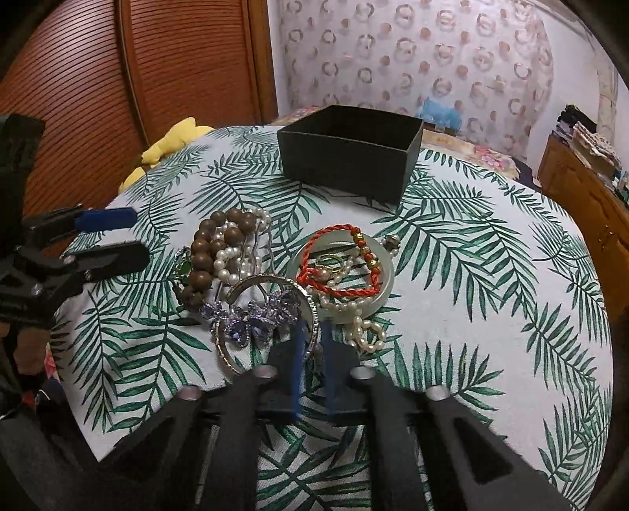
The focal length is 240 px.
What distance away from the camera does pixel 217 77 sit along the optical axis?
2.779 ft

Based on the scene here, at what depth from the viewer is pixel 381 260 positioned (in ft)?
0.515

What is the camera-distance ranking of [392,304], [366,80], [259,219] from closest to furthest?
[392,304] → [259,219] → [366,80]

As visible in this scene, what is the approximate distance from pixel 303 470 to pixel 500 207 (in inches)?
11.82

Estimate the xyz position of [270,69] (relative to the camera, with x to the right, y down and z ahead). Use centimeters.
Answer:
(-40.4, -184.2, 170.1)

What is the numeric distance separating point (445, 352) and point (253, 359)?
11.5cm

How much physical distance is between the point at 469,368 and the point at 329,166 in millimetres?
201

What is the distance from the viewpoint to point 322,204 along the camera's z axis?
219 mm

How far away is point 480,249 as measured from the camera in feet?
0.568

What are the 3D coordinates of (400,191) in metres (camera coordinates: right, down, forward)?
(0.076, -0.065, 0.197)

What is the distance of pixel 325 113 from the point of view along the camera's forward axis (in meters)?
0.270

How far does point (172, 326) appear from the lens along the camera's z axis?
0.147 m

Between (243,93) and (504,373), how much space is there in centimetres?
146.6

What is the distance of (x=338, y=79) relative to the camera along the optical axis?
1.636 meters

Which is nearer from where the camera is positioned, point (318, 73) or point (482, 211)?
point (482, 211)

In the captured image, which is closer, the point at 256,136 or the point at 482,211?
the point at 482,211

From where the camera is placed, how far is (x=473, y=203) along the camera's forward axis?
0.213 metres
